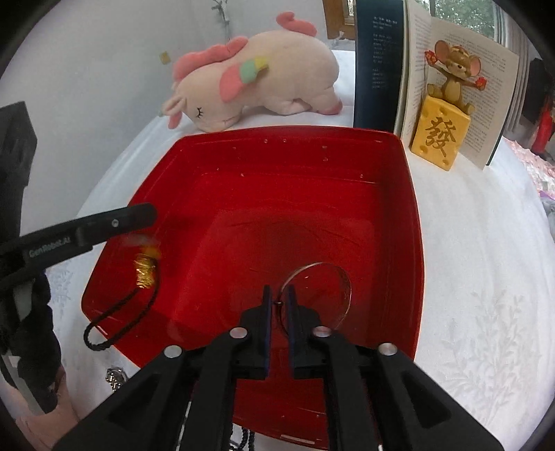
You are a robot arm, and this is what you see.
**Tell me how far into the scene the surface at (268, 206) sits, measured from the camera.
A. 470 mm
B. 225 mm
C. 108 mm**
B. 225 mm

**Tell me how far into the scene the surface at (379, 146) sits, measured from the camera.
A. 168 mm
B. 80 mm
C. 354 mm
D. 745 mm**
A. 168 mm

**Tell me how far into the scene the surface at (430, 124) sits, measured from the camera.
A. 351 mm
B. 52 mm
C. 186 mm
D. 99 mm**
C. 186 mm

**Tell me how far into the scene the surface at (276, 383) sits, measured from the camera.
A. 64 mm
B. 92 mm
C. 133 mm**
C. 133 mm

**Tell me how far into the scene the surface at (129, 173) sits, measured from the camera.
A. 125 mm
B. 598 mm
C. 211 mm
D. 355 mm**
D. 355 mm

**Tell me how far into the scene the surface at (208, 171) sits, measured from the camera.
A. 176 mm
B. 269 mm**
B. 269 mm

